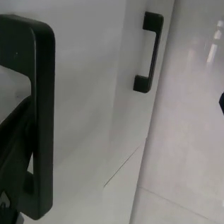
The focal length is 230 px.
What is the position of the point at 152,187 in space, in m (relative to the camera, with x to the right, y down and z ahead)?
(0.103, 0.191, 0.582)

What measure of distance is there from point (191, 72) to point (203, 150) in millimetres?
171

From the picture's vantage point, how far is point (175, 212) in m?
0.582

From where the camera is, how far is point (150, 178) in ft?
1.884

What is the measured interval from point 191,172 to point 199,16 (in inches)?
13.02

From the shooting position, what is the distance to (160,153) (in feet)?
1.769

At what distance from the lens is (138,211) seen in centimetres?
63.6

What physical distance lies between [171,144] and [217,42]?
0.236 metres

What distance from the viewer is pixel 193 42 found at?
43.8 cm

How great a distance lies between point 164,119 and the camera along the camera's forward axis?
19.98 inches

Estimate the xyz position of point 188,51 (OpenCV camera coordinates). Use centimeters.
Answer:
(15.0, -11.9, 44.8)

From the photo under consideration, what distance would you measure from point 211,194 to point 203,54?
1.032 ft

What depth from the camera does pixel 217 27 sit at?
408 mm

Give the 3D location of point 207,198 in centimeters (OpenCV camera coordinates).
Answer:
(22.1, 20.0, 52.9)

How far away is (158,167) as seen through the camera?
555mm

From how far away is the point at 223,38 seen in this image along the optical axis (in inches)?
16.02

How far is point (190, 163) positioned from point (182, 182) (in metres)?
0.055

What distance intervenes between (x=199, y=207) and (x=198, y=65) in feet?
1.113
